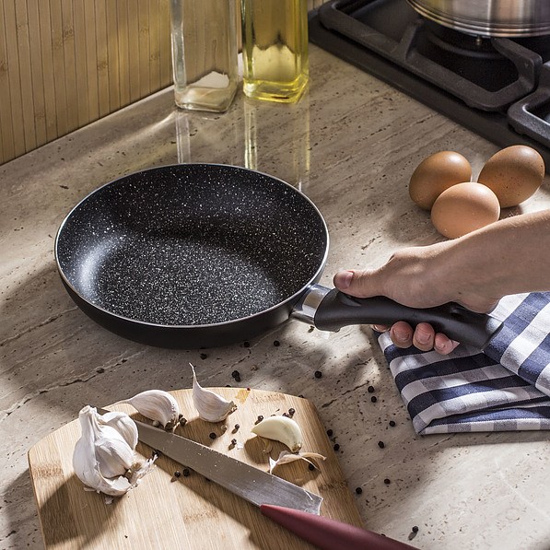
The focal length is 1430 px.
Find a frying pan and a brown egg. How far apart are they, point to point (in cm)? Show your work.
Frying pan: pixel (214, 260), depth ≈ 110.8 cm
Brown egg: pixel (464, 209), depth ≈ 109.6 cm
Offset across the image ≈ 19.7 cm
Depth offset = 110.8 − 109.6 = 1.2 cm
Total distance = √(offset across the image² + depth offset²) = √(19.7² + 1.2²) = 19.7 cm
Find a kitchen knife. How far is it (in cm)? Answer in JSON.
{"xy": [228, 471], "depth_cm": 91.3}
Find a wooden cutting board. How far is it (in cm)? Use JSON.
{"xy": [192, 493], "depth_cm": 90.7}
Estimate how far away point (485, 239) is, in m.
0.92
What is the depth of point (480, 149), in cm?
123.8
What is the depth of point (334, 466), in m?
0.93
